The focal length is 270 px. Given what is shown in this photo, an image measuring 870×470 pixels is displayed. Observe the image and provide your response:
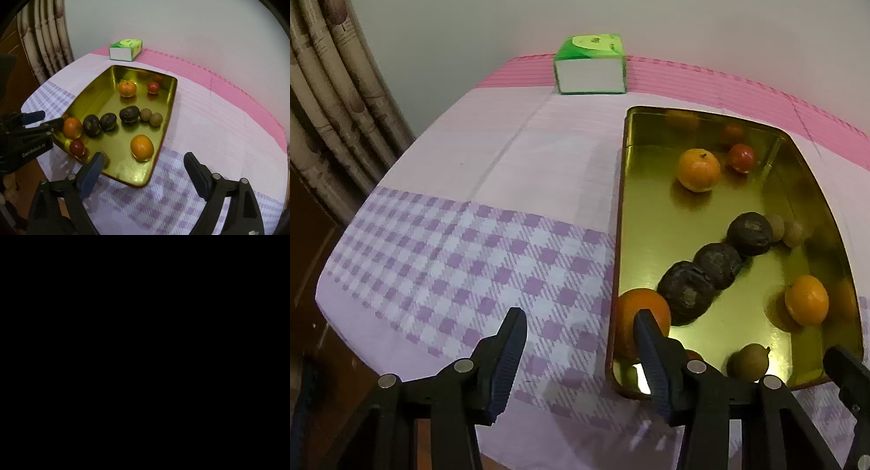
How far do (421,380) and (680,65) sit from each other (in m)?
0.548

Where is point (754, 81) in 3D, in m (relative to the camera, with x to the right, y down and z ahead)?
(0.329, -0.293, 0.365)

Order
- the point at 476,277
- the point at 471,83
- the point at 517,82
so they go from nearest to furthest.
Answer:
the point at 476,277 < the point at 517,82 < the point at 471,83

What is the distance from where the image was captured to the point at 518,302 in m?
0.182

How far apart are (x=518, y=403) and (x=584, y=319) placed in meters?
0.072

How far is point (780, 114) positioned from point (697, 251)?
0.325 meters

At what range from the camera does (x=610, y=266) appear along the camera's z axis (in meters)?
0.191

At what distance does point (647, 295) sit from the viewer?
0.461ft

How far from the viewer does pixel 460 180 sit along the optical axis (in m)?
0.261

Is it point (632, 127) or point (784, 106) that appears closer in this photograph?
point (632, 127)

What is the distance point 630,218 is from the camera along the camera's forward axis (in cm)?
21.3

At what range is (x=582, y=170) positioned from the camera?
25.0 cm

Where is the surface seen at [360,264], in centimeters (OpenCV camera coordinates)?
(-23.0, 3.0, 21.2)

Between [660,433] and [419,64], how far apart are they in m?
0.890

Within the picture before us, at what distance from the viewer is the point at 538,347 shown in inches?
6.42

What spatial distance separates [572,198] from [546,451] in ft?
0.642

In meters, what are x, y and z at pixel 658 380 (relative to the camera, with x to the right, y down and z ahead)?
(0.026, 0.048, 0.077)

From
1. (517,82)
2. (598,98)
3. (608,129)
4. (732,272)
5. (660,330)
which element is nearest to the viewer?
(660,330)

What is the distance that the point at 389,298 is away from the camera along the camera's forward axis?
0.622 ft

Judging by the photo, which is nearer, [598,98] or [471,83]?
[598,98]

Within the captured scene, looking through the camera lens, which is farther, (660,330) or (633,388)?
(633,388)

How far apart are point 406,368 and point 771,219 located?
31.1 centimetres

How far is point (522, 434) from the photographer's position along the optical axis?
131 mm
